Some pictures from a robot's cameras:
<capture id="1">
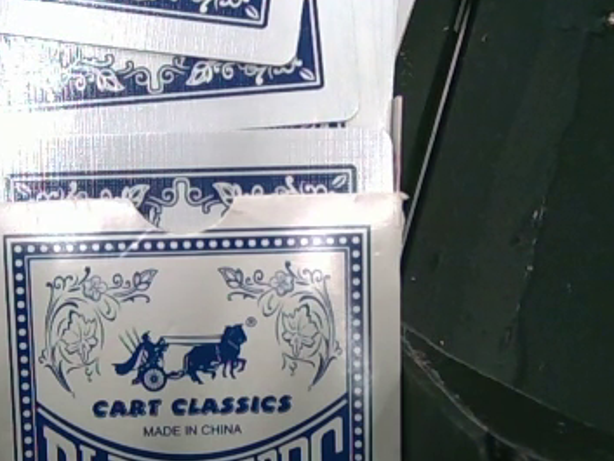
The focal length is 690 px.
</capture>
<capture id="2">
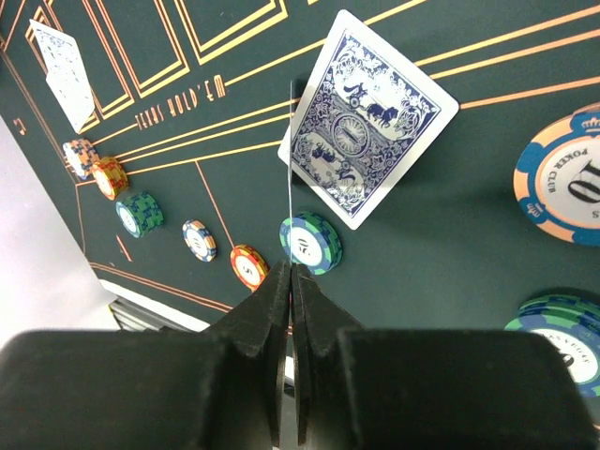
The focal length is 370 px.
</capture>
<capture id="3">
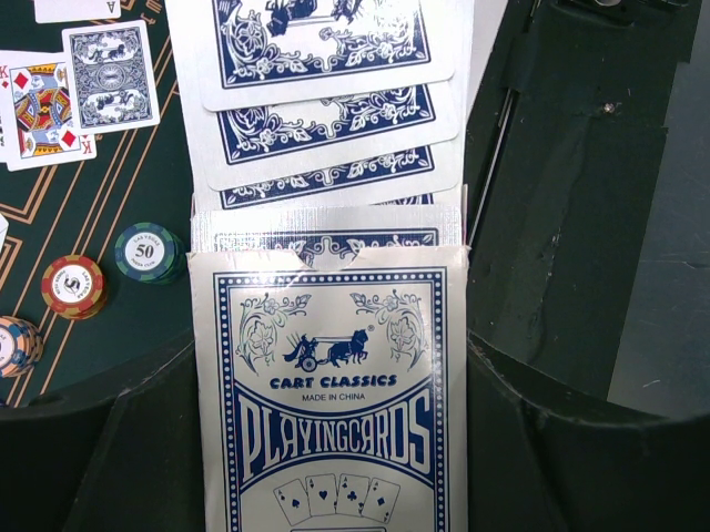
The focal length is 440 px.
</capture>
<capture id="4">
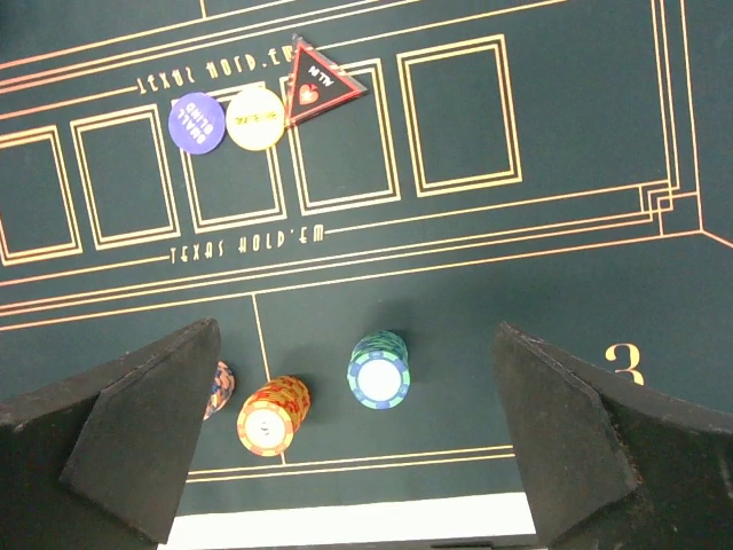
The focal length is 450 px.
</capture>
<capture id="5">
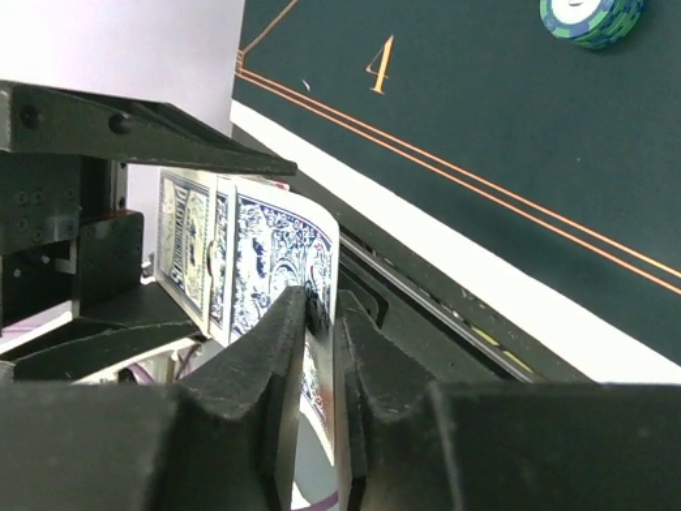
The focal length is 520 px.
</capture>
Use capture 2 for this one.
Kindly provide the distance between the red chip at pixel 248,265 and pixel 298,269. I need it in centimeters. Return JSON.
{"answer_cm": 15.8}

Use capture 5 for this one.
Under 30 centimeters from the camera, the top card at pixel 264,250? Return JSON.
{"answer": true}

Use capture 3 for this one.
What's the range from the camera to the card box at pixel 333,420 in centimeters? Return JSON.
{"answer_cm": 10.2}

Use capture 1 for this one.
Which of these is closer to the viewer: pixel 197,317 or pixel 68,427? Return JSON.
{"answer": "pixel 68,427"}

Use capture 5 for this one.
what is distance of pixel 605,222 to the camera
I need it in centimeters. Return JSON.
{"answer_cm": 27.1}

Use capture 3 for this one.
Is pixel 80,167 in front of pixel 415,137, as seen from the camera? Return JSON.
{"answer": false}

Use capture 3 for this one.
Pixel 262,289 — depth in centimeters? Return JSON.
{"answer_cm": 10.1}

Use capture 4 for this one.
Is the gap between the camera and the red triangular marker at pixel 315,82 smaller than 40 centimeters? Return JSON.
{"answer": true}

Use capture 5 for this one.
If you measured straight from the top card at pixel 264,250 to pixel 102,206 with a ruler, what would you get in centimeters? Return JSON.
{"answer_cm": 10.4}

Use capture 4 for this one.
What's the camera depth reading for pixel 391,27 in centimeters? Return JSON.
{"answer_cm": 33.4}

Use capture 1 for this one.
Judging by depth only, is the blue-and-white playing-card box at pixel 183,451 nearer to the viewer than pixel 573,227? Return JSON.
{"answer": true}

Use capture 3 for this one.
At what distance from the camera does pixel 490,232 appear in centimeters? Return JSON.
{"answer_cm": 34.8}

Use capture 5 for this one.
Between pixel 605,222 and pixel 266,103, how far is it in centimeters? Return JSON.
{"answer_cm": 39.0}

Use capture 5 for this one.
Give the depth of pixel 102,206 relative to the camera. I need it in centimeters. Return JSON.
{"answer_cm": 23.1}

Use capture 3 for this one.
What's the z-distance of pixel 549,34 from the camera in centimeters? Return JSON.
{"answer_cm": 37.5}

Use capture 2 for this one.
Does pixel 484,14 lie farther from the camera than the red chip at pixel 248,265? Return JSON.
{"answer": false}

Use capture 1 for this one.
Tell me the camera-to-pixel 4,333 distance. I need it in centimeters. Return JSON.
{"answer_cm": 9.5}

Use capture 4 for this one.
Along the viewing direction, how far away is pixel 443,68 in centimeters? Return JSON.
{"answer_cm": 33.3}

